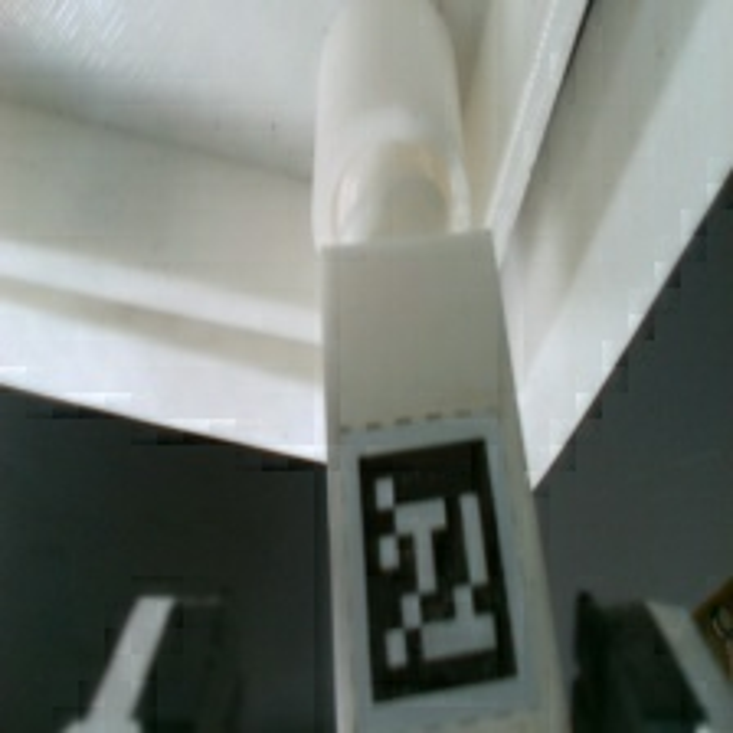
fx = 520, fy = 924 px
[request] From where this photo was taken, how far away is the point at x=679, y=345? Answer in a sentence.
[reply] In this image, the depth of the point at x=679, y=345 is roughly 17.5 centimetres.
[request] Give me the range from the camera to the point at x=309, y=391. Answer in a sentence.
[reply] The point at x=309, y=391 is at a depth of 13.6 centimetres.
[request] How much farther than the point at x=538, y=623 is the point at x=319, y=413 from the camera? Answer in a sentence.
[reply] The front-to-back separation from the point at x=538, y=623 back to the point at x=319, y=413 is 6.4 centimetres.
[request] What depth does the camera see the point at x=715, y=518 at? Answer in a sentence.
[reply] The estimated depth of the point at x=715, y=518 from the camera is 23.0 centimetres.
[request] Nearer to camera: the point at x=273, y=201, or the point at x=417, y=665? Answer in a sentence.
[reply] Checking the point at x=273, y=201 against the point at x=417, y=665, the one with less depth is the point at x=417, y=665.
